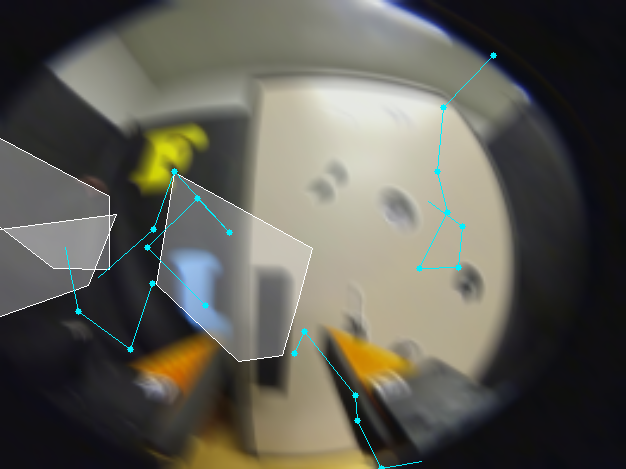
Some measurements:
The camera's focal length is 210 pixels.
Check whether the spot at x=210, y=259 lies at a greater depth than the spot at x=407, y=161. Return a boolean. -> True
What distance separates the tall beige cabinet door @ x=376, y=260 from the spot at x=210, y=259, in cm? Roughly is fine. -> 57 cm
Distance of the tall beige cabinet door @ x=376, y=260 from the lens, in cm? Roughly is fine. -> 21 cm
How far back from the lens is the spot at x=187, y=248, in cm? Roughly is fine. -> 61 cm
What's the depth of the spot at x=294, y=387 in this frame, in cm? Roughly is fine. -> 18 cm
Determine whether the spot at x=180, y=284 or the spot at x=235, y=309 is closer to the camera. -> The spot at x=235, y=309
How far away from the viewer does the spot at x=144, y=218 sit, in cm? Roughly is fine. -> 60 cm
